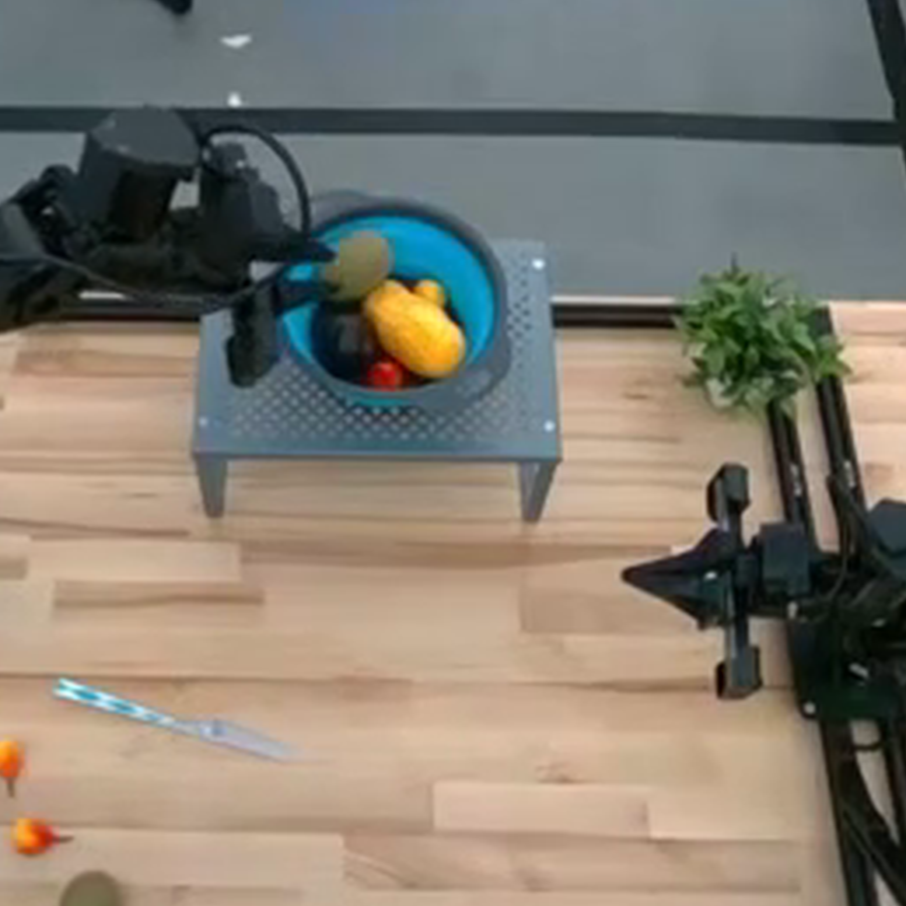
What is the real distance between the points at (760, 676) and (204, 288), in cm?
50.0
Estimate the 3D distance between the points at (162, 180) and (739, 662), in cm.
53.9
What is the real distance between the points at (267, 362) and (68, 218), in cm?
16.6
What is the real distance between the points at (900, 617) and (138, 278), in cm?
66.0
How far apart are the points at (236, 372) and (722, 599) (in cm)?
40.4
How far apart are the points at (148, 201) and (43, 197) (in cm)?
7.9
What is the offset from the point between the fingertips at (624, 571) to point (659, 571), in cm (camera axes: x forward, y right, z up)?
0.2, 2.8, 0.0
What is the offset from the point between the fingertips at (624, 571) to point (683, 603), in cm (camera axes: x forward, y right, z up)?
0.4, 4.8, -2.5
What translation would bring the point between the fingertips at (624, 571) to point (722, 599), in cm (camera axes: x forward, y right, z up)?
-3.9, 6.4, -1.8
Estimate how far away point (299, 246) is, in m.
0.862
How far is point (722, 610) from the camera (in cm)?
84.4
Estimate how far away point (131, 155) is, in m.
0.702
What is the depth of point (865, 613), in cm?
85.6
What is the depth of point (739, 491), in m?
0.872
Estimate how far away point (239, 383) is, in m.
0.816
